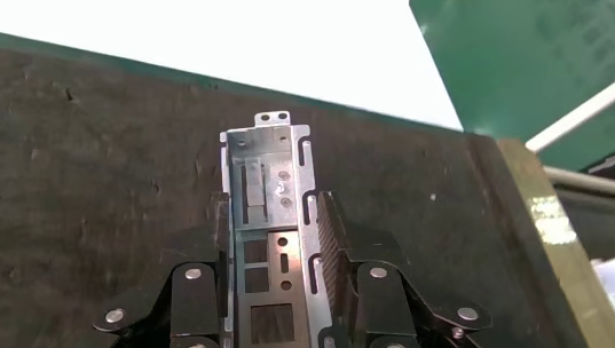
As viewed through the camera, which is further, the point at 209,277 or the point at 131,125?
the point at 131,125

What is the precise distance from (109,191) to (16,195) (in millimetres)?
32

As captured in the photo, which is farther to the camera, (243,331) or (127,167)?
(127,167)

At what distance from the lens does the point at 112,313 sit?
101mm

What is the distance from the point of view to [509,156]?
13.05 inches

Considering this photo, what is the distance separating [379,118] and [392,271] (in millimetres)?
182

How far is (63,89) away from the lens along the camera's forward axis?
0.195 metres

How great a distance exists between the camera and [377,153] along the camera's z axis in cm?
27.5

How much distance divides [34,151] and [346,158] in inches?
5.82

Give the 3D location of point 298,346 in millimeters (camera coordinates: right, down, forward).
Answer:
(-3, 46, 132)

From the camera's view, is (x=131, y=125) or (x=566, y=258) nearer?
(x=131, y=125)

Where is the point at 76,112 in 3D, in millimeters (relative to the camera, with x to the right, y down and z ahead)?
(-93, -25, 192)

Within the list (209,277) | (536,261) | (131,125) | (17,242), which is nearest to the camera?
(209,277)

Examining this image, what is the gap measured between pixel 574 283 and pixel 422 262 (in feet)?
0.342

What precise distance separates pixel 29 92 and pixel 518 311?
0.252 metres

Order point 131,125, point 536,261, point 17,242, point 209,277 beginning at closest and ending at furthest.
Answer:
1. point 209,277
2. point 17,242
3. point 131,125
4. point 536,261

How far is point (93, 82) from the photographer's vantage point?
0.204 metres

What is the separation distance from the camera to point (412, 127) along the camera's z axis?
305 millimetres

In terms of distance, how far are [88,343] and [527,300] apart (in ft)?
0.794

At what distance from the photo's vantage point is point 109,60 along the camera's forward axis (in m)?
0.215

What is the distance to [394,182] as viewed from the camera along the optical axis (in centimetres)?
27.0

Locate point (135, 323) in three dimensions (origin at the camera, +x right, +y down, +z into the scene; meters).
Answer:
(-0.036, 0.031, 0.099)

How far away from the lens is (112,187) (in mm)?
183
